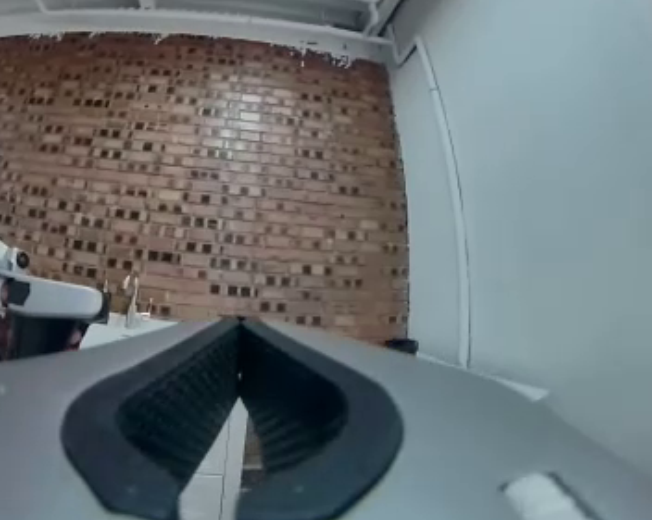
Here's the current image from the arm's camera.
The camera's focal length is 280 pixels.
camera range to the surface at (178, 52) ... 1160 mm
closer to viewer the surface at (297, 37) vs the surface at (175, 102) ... The surface at (175, 102)
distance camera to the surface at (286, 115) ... 1383 mm
